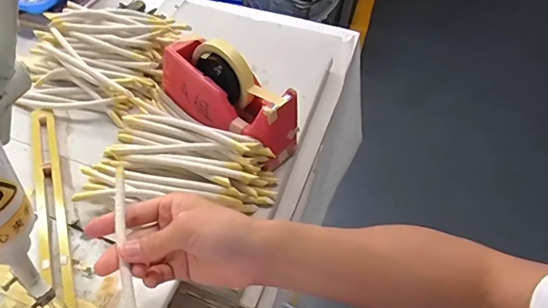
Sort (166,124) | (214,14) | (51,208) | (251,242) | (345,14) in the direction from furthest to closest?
(345,14) > (214,14) > (166,124) > (51,208) > (251,242)

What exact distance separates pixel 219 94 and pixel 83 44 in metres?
0.252

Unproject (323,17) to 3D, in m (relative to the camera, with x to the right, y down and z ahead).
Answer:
(0.192, -0.560, 1.766)

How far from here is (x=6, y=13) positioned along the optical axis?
0.259 metres

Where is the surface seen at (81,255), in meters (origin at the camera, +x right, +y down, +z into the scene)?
(-0.210, 0.110, 0.445)

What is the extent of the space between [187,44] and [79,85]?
17.1 centimetres

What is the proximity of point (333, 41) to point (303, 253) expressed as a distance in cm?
53.5

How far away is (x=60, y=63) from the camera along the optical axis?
1.961ft

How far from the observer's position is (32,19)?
764 millimetres

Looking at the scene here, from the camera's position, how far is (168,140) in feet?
1.733

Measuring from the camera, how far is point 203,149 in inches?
19.92

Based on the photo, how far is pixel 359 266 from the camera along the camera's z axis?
1.283ft

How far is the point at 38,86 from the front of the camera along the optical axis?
60.2 centimetres

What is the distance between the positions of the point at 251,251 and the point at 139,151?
22.9 cm

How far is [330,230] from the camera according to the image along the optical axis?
400mm

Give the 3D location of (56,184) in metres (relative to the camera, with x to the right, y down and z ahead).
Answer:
(-0.266, 0.038, 0.493)

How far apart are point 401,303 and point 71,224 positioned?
1.152 feet

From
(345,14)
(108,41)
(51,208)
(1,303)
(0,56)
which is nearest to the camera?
(0,56)

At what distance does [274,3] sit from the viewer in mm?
1695

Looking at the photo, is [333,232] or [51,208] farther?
[51,208]

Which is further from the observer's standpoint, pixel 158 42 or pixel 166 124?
pixel 158 42

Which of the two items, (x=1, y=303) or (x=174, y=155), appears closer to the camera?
(x=1, y=303)
